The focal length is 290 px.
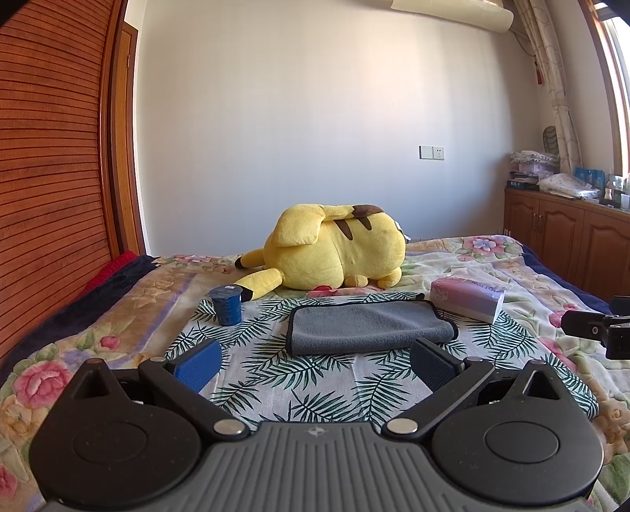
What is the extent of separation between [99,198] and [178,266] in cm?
35.0

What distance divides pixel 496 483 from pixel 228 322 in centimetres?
55.4

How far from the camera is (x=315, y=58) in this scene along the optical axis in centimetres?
141.5

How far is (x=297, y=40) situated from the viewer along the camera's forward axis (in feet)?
4.478

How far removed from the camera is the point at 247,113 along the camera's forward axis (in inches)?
59.82

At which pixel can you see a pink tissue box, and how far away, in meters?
[467,297], 0.528 meters

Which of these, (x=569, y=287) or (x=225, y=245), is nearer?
(x=569, y=287)

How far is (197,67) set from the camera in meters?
1.390

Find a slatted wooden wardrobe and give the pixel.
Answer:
(47, 197)

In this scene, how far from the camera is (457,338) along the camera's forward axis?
47.0cm

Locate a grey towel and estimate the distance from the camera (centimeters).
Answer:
(366, 325), 51.8 centimeters

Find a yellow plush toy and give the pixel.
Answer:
[335, 252]

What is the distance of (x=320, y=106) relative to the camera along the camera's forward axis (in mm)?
1523

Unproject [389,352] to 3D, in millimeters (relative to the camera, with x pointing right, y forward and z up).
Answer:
(114, 448, -128)

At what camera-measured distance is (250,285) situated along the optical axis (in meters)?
0.667

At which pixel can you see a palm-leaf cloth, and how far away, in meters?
(315, 378), 0.398 meters

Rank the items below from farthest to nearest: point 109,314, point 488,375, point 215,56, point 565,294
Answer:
point 215,56 → point 565,294 → point 109,314 → point 488,375

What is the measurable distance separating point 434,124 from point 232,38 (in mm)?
1388

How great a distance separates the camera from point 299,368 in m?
0.415

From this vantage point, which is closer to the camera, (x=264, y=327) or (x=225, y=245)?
(x=264, y=327)

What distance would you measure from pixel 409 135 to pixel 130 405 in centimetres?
185.2

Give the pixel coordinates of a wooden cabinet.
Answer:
[571,240]

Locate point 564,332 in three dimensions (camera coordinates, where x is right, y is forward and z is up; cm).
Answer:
(53.3, 45.8, -13.0)
